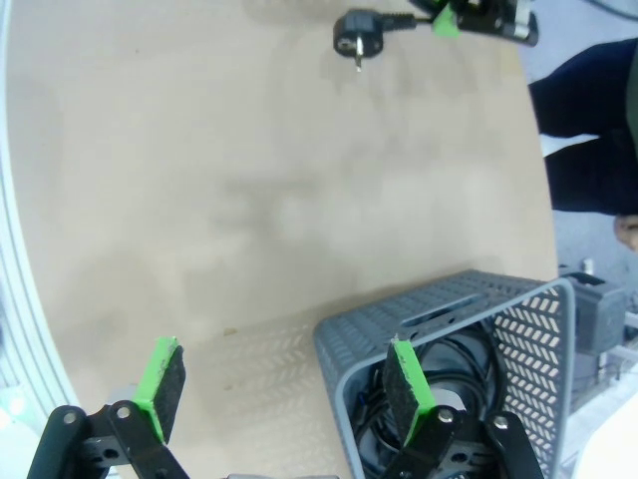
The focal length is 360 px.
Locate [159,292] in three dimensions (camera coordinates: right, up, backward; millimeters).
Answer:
(-147, -42, -311)

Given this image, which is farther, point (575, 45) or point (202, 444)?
point (575, 45)

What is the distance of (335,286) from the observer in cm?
34.5

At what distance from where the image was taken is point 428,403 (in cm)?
9.1

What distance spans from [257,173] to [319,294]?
0.417 ft

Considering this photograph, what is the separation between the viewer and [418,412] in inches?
3.51

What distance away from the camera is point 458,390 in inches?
14.24

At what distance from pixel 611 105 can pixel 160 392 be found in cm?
77.5

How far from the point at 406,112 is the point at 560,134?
2.029 feet

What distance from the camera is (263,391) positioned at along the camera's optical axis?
34.1 centimetres

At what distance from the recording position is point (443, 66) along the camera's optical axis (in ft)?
1.13

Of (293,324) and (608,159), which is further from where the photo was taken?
(608,159)

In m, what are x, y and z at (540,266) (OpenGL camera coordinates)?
(0.281, -0.024, -0.400)

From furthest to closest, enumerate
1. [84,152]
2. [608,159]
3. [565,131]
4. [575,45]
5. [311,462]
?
[575,45] > [565,131] > [608,159] > [311,462] > [84,152]

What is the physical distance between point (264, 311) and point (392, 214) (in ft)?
0.51

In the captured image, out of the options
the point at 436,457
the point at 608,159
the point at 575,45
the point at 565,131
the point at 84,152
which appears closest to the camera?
the point at 436,457

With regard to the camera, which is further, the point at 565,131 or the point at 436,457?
the point at 565,131

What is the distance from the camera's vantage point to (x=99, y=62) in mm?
274

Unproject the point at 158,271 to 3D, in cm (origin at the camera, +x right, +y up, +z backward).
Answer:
(-14.7, -2.2, -30.9)

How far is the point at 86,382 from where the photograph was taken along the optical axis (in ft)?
0.99

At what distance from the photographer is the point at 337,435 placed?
36.4cm

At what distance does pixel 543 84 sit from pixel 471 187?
58.9 centimetres

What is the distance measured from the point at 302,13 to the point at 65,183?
0.931 ft
